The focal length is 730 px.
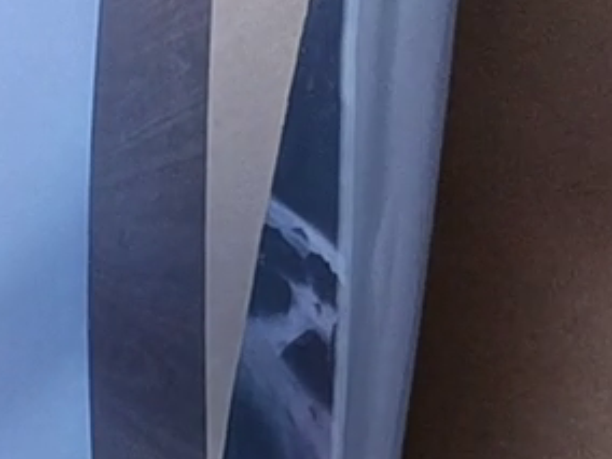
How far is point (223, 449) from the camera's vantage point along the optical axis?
37.1cm

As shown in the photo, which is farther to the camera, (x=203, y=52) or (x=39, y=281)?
(x=39, y=281)

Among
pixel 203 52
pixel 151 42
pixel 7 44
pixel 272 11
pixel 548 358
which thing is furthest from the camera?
pixel 7 44

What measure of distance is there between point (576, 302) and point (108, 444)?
0.45m

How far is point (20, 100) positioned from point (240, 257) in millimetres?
351

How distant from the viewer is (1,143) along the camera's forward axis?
593mm

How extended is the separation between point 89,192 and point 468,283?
430 mm

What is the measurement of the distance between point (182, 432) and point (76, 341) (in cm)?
24.8

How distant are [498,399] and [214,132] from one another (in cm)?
22.8

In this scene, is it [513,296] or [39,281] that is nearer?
[513,296]

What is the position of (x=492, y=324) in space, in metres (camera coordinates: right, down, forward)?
(0.057, 0.028, 0.219)

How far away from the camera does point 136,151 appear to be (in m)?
0.49

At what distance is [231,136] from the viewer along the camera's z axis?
1.211ft

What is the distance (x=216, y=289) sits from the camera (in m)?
0.38

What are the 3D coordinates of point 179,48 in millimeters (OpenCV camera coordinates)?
(-76, -111, 434)

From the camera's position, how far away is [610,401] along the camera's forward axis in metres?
0.18

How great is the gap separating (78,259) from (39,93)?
0.498ft

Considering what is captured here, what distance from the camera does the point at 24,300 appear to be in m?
0.60

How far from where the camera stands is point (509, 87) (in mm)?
216

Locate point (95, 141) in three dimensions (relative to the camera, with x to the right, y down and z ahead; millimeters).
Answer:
(-170, -74, 577)

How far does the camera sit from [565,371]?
0.19 m

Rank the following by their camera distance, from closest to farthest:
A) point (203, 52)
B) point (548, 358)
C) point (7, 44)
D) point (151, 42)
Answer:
point (548, 358) < point (203, 52) < point (151, 42) < point (7, 44)
